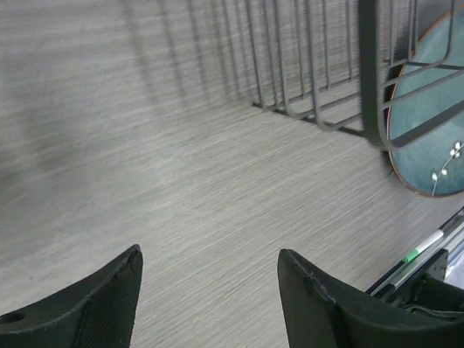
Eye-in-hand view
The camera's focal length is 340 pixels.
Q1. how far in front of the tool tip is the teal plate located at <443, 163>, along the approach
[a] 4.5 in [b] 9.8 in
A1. b

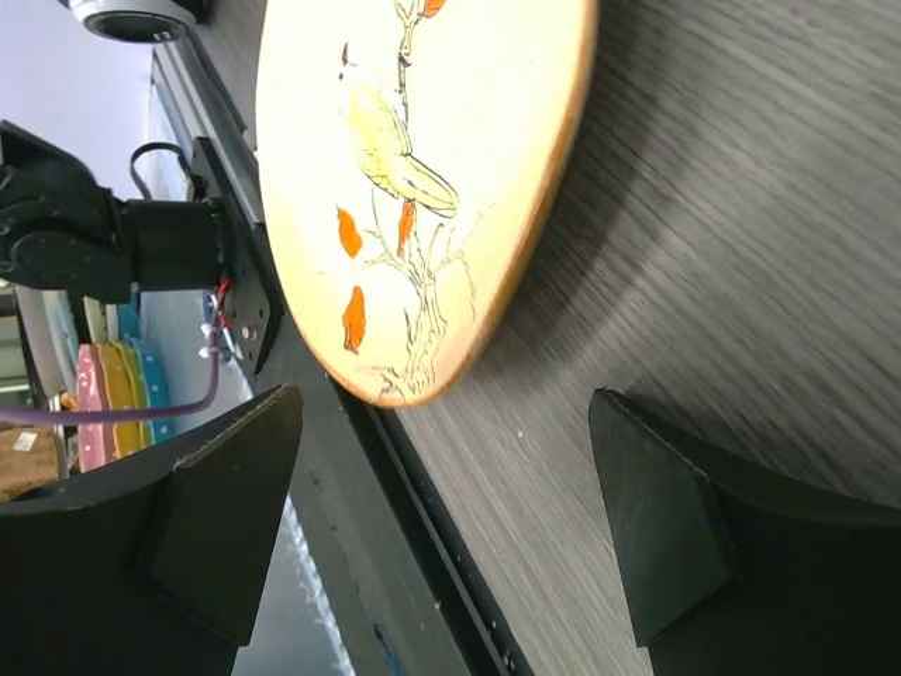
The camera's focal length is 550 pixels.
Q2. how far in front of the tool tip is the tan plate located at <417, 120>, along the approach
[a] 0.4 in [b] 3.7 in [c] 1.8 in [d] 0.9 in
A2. b

